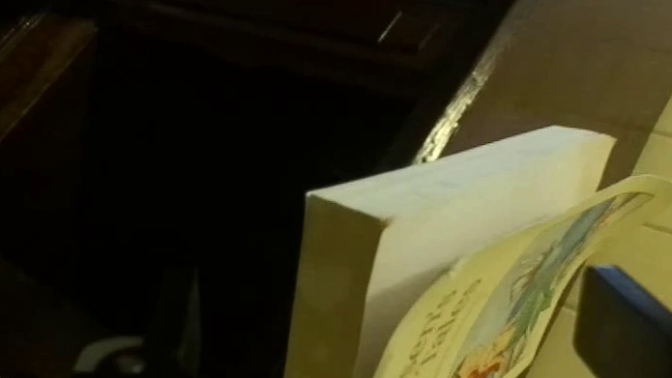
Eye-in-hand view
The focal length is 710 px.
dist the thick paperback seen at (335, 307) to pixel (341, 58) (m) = 0.15
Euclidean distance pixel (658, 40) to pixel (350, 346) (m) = 0.38
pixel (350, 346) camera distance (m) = 0.20
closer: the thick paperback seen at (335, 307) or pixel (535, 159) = thick paperback seen at (335, 307)
